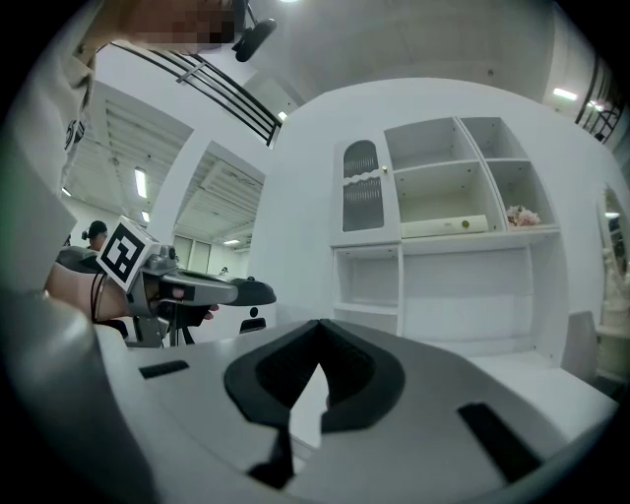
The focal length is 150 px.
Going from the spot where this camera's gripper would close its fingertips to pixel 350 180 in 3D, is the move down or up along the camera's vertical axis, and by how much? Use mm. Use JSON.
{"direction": "up", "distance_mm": 396}

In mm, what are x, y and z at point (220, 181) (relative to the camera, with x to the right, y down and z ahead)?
(-1648, -1156, 2143)

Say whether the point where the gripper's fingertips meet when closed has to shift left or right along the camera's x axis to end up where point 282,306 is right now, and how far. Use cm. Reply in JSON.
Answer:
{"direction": "left", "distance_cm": 26.6}

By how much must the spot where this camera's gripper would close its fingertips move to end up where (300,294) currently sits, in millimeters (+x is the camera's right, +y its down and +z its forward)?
(-109, 270, 925)

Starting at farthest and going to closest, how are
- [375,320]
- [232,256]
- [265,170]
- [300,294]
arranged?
[232,256] → [265,170] → [300,294] → [375,320]

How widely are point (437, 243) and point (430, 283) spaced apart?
10.19 inches

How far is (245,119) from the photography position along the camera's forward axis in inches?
65.47

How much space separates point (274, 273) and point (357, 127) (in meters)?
1.487

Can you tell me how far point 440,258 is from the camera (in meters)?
0.608

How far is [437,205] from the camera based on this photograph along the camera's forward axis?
0.648 metres

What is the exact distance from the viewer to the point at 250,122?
5.712ft

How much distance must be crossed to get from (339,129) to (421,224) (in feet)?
4.321

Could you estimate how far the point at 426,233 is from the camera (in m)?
0.464

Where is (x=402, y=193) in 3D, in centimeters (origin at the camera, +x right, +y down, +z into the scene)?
(46.0, -30.4, 71.4)

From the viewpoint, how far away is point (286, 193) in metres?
1.405

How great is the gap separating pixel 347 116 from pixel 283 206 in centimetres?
114.3

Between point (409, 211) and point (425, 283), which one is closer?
point (425, 283)

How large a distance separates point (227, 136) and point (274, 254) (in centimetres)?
150.9

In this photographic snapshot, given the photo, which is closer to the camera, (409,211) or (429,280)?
(429,280)

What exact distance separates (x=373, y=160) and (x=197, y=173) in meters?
2.702

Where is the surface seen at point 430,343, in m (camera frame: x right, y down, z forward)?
(0.540, 0.445, 0.536)

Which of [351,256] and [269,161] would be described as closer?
[351,256]

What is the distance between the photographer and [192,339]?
52.1cm

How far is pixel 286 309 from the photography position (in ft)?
3.502

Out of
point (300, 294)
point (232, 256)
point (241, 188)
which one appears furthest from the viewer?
point (232, 256)

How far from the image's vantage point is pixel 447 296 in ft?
1.813

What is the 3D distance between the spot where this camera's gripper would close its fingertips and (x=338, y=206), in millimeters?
659
